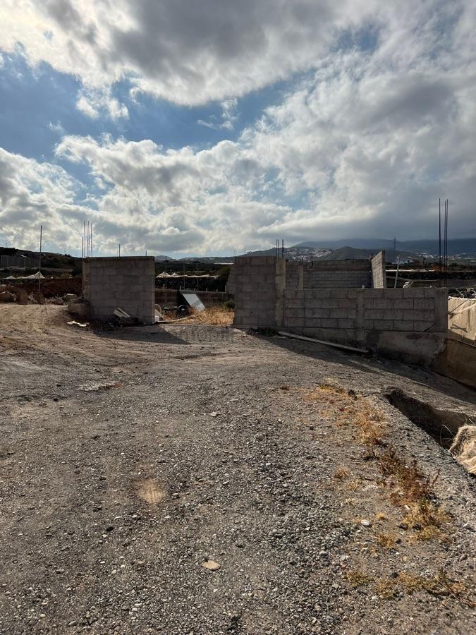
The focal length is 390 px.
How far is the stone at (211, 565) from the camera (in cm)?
234.6
